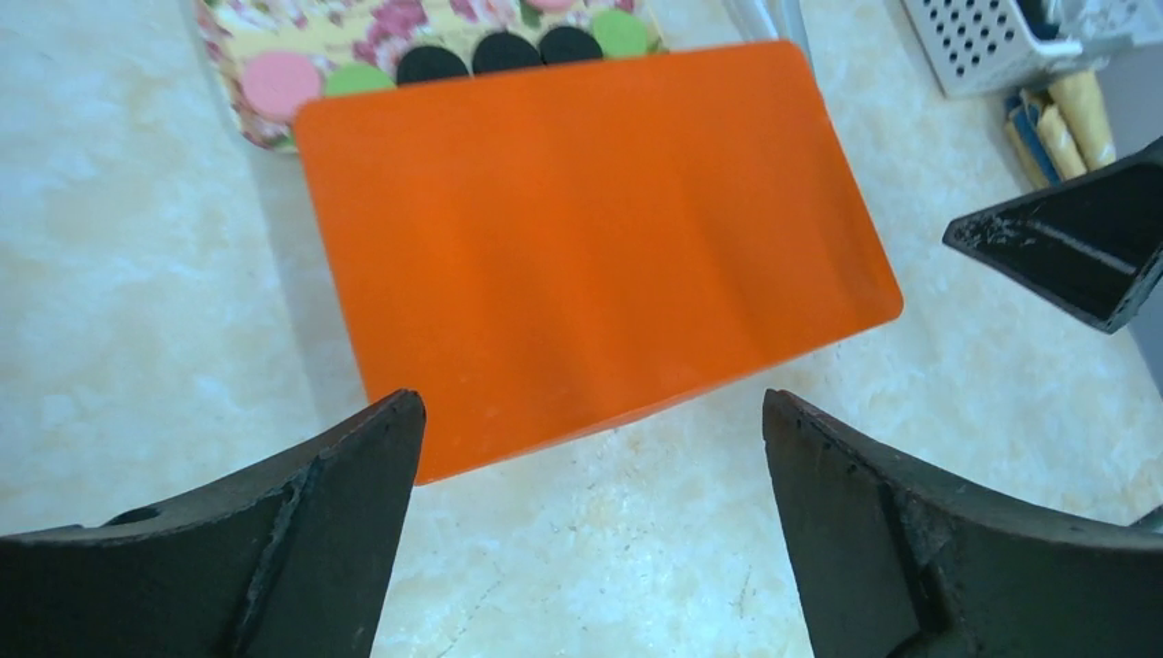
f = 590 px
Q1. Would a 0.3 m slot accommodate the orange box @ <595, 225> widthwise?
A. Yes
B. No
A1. A. Yes

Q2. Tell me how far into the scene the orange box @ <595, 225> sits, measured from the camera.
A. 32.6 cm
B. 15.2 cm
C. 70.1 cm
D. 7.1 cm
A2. A. 32.6 cm

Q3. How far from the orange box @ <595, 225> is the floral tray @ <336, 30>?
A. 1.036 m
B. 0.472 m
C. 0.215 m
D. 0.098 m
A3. C. 0.215 m

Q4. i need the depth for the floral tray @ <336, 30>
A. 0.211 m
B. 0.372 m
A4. B. 0.372 m

